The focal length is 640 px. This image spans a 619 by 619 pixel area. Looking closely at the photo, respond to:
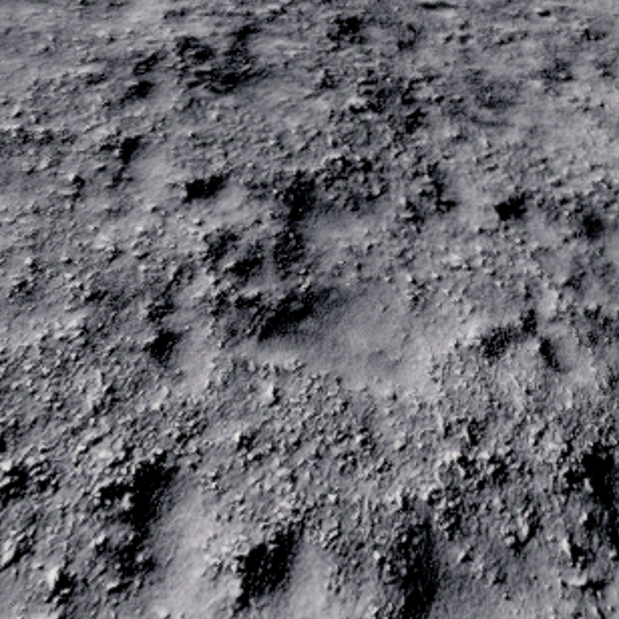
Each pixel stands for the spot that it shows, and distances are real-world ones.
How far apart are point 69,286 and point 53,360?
844 mm

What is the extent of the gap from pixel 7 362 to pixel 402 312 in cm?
402

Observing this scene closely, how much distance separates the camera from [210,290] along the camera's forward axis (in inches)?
254

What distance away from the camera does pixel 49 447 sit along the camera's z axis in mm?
4948

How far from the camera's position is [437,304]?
7.36m

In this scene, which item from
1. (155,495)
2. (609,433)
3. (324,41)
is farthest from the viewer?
(324,41)

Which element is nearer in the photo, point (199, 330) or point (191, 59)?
point (199, 330)

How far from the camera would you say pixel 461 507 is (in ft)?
19.4

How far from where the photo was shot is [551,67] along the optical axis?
12.3 m

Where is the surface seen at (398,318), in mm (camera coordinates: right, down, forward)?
(885, 54, 7048)

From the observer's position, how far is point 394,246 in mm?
7754

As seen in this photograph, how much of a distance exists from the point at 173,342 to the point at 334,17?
7829 mm

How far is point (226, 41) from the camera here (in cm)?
953

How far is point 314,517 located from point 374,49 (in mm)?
8171

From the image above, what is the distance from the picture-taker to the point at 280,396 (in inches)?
235

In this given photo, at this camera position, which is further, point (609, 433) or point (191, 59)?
point (191, 59)

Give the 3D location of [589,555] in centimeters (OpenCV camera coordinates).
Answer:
(222, 195, 605)

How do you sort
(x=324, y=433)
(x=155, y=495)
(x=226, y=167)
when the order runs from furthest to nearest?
(x=226, y=167) > (x=324, y=433) > (x=155, y=495)

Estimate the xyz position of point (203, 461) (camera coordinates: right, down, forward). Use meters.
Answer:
(-0.88, 1.20, 5.34)

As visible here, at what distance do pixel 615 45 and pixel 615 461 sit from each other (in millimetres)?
10400

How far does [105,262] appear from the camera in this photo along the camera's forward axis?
622 cm

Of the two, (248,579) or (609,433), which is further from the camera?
(609,433)

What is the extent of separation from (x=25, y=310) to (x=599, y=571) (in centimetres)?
529
